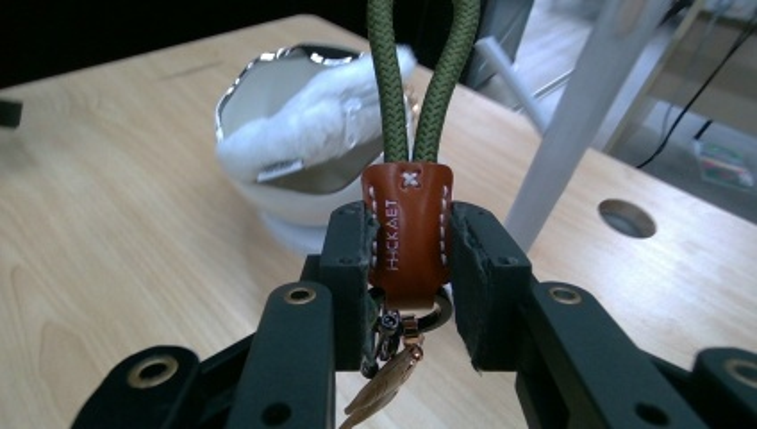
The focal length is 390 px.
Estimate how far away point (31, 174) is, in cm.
32.7
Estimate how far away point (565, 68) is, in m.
2.115
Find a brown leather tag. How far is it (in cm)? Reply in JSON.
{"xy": [406, 186], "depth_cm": 9.7}
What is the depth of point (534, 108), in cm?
17.8
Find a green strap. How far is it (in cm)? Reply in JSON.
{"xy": [457, 45], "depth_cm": 10.5}
